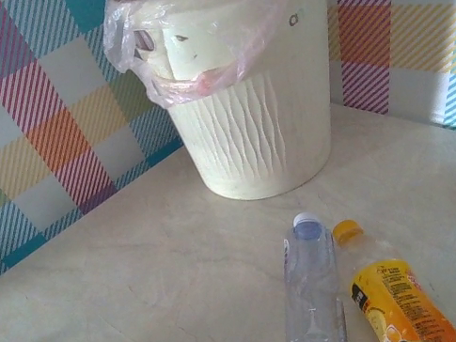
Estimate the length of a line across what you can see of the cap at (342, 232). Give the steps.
Actual span ≈ 2.9 cm
Edges: (335, 237), (357, 224)
Span in the image = sqrt((357 - 335)^2 + (237 - 224)^2) = 26 px
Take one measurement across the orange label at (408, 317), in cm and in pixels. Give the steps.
Actual span ≈ 5.5 cm
Edges: (379, 340), (431, 300)
Span in the image = sqrt((431 - 379)^2 + (340 - 300)^2) = 66 px
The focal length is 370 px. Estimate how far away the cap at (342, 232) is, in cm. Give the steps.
Depth = focal length * actual span / span in the image = 370 * 2.9 / 26 = 41.3 cm
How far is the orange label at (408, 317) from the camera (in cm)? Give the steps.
Depth = focal length * actual span / span in the image = 370 * 5.5 / 66 = 30.8 cm
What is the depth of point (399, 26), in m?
0.508
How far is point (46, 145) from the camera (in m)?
0.660
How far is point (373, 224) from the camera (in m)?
0.458
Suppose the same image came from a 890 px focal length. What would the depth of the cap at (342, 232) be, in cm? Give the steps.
Depth = focal length * actual span / span in the image = 890 * 2.9 / 26 = 99.3 cm
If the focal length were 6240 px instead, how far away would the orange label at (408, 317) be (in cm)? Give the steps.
Depth = focal length * actual span / span in the image = 6240 * 5.5 / 66 = 520.0 cm
